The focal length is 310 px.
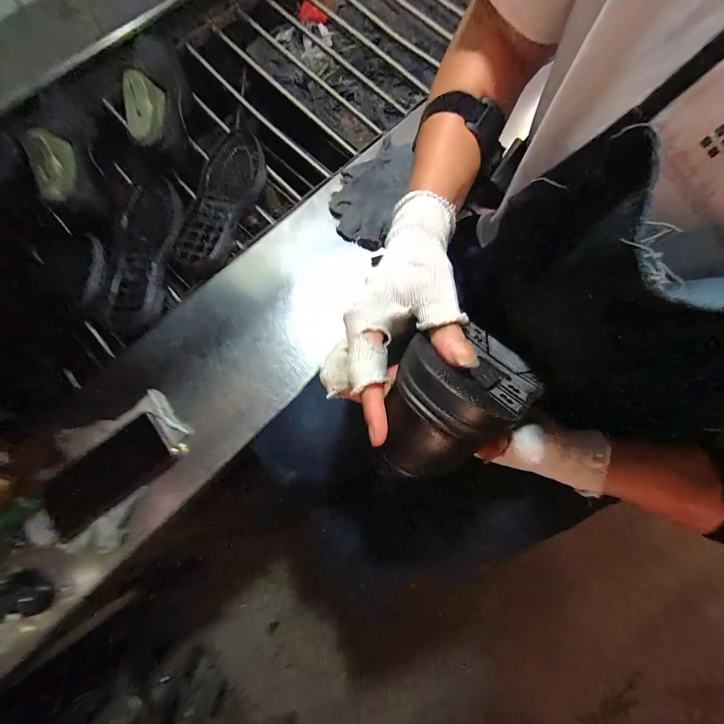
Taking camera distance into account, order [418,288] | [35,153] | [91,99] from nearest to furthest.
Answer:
[418,288], [35,153], [91,99]

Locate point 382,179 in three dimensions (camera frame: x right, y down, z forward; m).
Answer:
(0.031, -0.276, 0.470)

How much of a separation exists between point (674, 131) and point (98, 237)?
2.153 ft

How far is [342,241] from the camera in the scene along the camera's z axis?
479 mm

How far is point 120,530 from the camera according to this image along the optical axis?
0.39 meters

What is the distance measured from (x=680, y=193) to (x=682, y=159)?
1.8cm

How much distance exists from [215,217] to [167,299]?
0.516ft

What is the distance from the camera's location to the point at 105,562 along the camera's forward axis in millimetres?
375

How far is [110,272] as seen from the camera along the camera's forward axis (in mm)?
480

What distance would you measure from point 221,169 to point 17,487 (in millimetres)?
537

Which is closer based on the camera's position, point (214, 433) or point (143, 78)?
point (214, 433)

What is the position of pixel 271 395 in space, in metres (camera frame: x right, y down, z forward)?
(-0.123, 0.045, 0.424)

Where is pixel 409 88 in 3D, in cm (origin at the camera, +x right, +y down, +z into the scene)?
(10.3, -59.6, 67.8)

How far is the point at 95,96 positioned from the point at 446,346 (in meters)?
0.80

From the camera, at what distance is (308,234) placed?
47.5 cm

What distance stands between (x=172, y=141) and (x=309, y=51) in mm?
421

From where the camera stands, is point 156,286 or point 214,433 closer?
point 214,433

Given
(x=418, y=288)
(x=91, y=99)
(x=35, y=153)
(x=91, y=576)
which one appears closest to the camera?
(x=418, y=288)

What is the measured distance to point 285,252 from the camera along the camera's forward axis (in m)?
0.47

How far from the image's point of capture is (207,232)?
0.50 m

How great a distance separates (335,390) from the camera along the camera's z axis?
0.784ft

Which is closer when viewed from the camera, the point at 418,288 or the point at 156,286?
the point at 418,288

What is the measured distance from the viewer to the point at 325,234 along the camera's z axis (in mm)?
477
